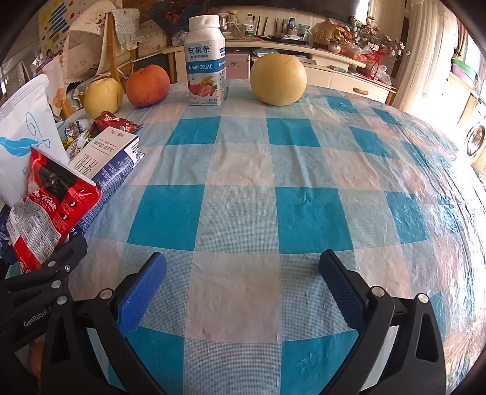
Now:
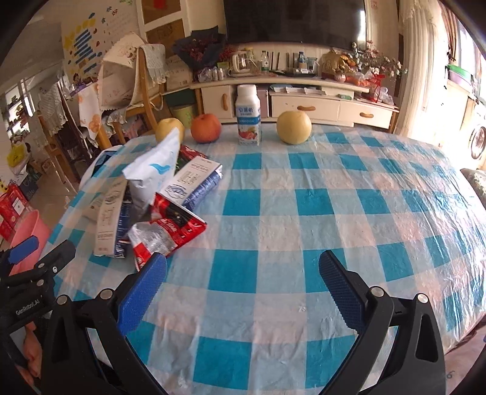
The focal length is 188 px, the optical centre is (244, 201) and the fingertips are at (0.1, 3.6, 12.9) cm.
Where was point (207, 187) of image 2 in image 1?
[108, 184]
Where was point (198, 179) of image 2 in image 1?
[93, 169]
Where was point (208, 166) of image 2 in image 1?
[115, 143]
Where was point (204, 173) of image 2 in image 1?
[106, 155]
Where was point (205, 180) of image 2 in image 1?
[101, 171]
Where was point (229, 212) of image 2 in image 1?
[140, 234]
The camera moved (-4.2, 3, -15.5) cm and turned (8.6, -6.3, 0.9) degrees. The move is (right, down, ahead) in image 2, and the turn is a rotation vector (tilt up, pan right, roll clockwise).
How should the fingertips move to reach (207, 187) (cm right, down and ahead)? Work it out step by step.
Same point in image 1: (108, 184)
Lens distortion: too large to triangulate
Estimated depth ≈ 29.1 cm
Right of the camera = (x − centre x) × depth / focal length = (207 − 244) × 29.1 / 188 = -5.7 cm
Down from the camera = (y − centre y) × depth / focal length = (187 − 201) × 29.1 / 188 = -2.2 cm
From the fingertips = (right, down, depth) − fingertips = (-5.7, -2.2, 29.1) − (0.1, 3.6, 12.9) = (-5.8, -5.8, 16.2) cm
Between the fingers? no
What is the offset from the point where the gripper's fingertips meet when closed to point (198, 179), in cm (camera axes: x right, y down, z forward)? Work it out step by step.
Same point in image 1: (93, 169)
Lens distortion: too large to triangulate
Estimated depth ≈ 29.3 cm
Right of the camera ≈ -7.4 cm
Down from the camera ≈ -3.4 cm
From the fingertips = (right, down, depth) − fingertips = (-7.4, -3.4, 29.3) − (0.1, 3.6, 12.9) = (-7.5, -7.0, 16.4) cm
Between the fingers? no
